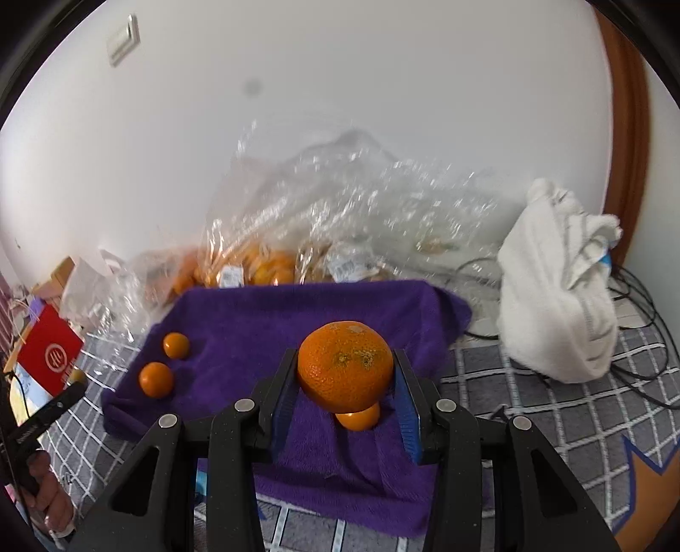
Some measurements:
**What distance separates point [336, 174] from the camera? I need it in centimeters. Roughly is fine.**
33 cm

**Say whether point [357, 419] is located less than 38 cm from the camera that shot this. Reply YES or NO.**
YES

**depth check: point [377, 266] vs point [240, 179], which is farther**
Point [240, 179]

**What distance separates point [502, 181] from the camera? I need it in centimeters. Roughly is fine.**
30 cm

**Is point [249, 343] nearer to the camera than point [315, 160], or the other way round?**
Point [249, 343]

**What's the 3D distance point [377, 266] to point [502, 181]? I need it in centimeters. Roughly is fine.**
23 cm

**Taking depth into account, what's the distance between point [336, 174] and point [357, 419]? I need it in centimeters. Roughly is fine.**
29 cm

